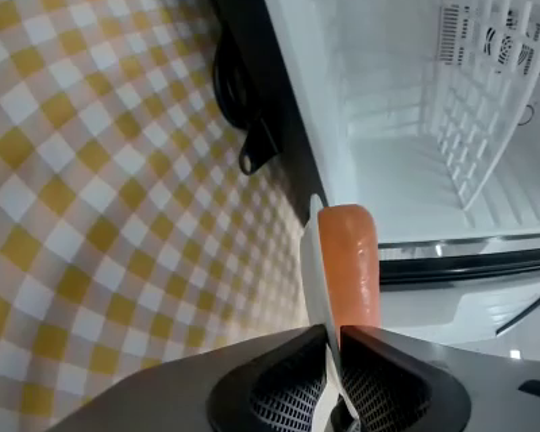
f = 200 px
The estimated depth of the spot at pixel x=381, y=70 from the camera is 0.229 m.
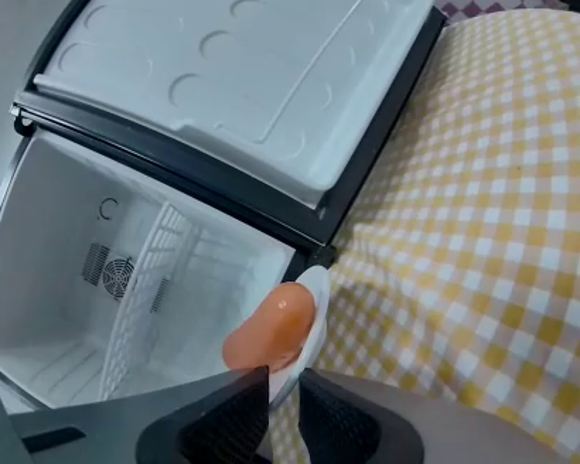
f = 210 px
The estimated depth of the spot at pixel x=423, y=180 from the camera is 0.174 m.
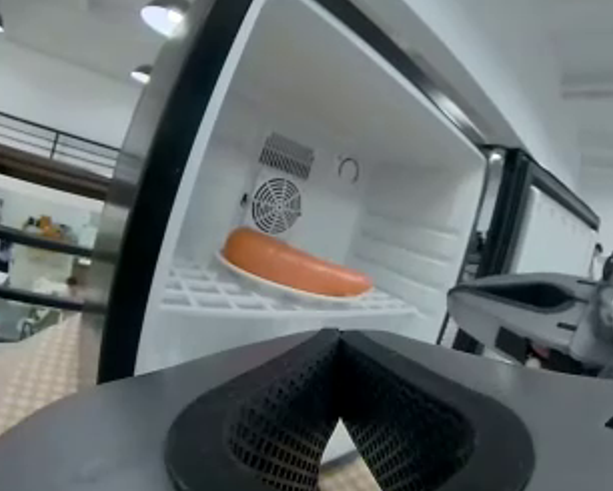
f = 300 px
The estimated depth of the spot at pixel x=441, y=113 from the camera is 0.281 m.
